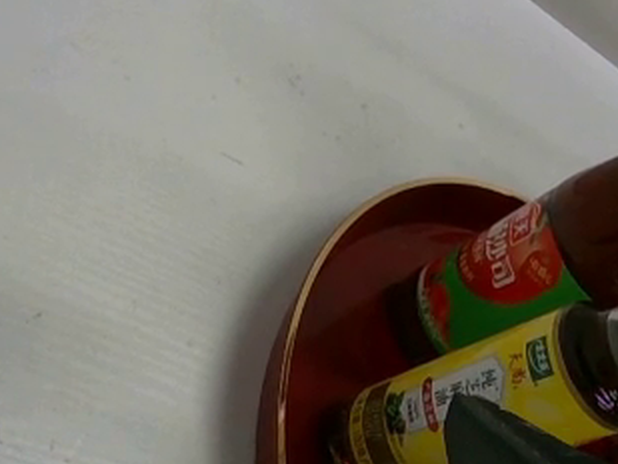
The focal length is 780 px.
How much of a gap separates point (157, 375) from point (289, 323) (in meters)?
0.05

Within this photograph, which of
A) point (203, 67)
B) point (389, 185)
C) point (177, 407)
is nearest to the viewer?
point (177, 407)

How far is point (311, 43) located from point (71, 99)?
0.479ft

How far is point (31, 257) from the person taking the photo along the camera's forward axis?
0.805 feet

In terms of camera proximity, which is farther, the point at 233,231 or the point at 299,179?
the point at 299,179

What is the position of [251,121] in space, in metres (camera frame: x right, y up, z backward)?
(-0.025, 0.047, -0.341)

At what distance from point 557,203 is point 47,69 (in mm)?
188

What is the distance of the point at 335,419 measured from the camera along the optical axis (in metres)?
0.28

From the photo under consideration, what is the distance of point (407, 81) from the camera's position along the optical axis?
0.43 metres

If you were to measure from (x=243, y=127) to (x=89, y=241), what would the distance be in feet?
0.33

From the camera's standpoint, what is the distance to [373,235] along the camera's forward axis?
1.132ft

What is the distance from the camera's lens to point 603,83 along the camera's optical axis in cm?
59.7

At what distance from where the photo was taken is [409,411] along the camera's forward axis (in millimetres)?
250

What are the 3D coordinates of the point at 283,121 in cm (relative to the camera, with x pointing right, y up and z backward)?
(-1.2, 4.8, -35.5)

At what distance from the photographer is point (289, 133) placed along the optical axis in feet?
1.16

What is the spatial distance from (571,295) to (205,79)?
17.0cm

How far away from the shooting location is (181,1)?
13.79 inches

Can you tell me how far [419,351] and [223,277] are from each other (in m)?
0.09

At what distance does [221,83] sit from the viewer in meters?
0.34

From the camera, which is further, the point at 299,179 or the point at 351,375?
the point at 299,179

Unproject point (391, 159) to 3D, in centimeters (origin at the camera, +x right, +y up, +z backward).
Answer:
(3.9, 3.4, -39.2)

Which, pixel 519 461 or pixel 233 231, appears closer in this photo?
pixel 519 461

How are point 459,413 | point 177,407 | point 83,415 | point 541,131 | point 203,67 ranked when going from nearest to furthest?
1. point 459,413
2. point 83,415
3. point 177,407
4. point 203,67
5. point 541,131
